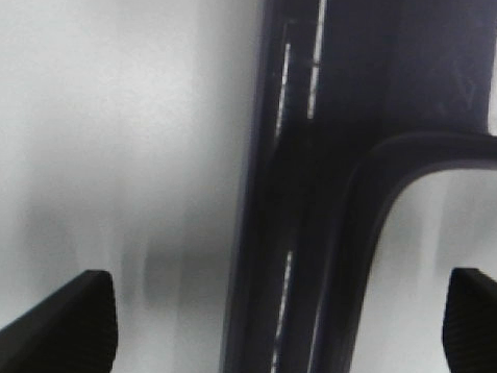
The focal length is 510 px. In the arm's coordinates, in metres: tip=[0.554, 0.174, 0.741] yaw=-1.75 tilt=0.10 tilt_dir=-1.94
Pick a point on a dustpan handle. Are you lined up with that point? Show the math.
Dustpan handle: pixel (294, 256)
Going straight down, the gripper lands at: (268, 236)
Gap right in the image ≈ 0.008 m
Gap up in the image ≈ -0.007 m
Image right, in the arm's axes = (cos(yaw), sin(yaw)) = (cos(-1.75), sin(-1.75)) = (-0.178, -0.984)
Image up, in the arm's axes = (-sin(yaw), cos(yaw)) = (0.984, -0.178)
Move = gap right * image right + gap up * image up = 0.008 * (-0.178, -0.984) + (-0.007) * (0.984, -0.178) = (-0.008, -0.007) m
New position = tip + move = (0.554, 0.174) + (-0.008, -0.007) = (0.546, 0.167) m
Length of the move = sqrt((-0.008)^2 + (-0.007)^2) = 0.011 m
Lined up (within 0.02 m)? 0.011 < 0.02, so yes
